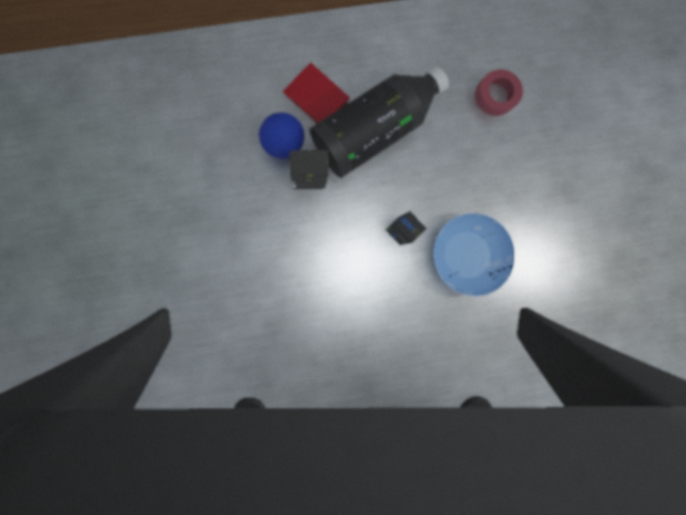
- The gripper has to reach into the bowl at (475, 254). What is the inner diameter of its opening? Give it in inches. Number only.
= 3.8
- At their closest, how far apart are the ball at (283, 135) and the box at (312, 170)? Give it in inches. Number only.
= 0.3
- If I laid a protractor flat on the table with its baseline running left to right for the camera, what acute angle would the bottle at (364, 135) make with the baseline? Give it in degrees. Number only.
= 34
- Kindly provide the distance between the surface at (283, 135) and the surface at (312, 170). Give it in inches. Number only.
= 2.6
